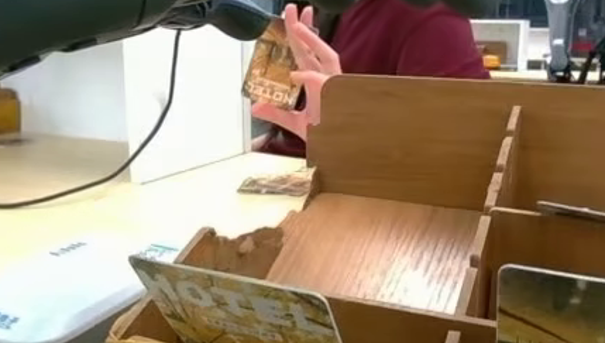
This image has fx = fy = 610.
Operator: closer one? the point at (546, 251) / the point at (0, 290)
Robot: point at (546, 251)
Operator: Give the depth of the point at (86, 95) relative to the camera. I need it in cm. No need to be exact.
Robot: 93
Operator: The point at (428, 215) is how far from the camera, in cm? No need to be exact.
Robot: 29
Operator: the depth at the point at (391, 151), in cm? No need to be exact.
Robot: 30
